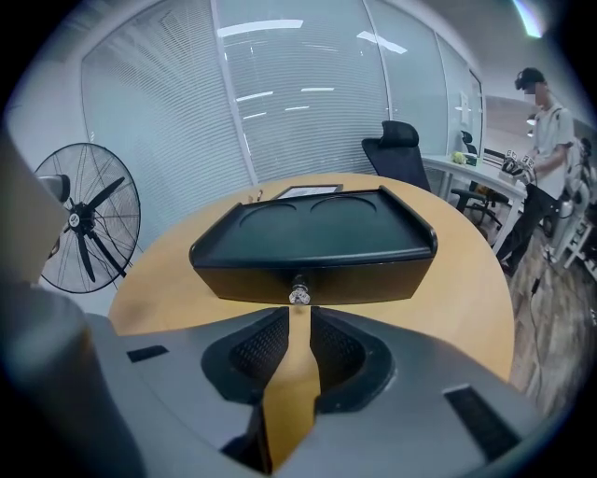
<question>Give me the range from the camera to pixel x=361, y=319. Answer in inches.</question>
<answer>3 inches</answer>
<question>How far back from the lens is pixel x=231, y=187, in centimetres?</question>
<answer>79 centimetres</answer>
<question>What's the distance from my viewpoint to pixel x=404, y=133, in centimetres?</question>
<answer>67 centimetres</answer>
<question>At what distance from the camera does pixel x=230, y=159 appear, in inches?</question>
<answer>28 inches</answer>
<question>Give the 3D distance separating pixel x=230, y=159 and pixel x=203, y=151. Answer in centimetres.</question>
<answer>17 centimetres</answer>
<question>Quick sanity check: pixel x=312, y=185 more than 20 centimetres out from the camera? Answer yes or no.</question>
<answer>yes</answer>
